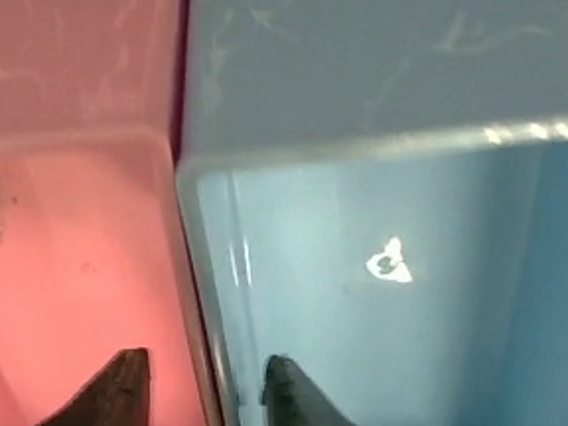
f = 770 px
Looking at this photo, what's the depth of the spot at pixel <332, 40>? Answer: 11 centimeters or so.
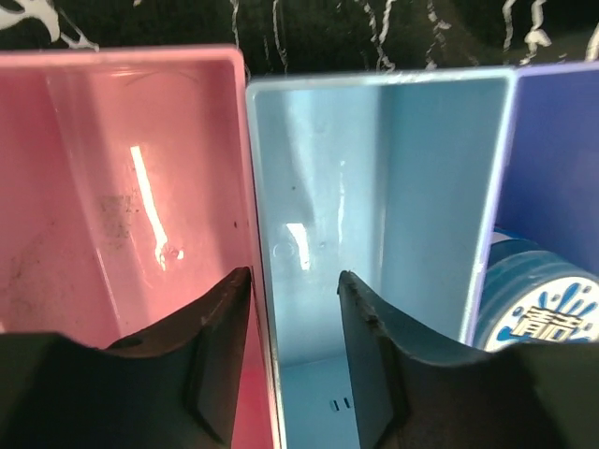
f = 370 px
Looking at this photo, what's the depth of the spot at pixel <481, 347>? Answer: 14 centimeters or so.
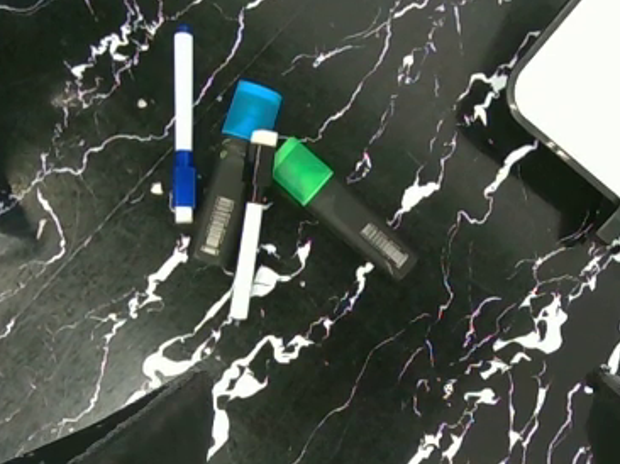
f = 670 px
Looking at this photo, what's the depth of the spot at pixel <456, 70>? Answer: 43 centimeters or so.
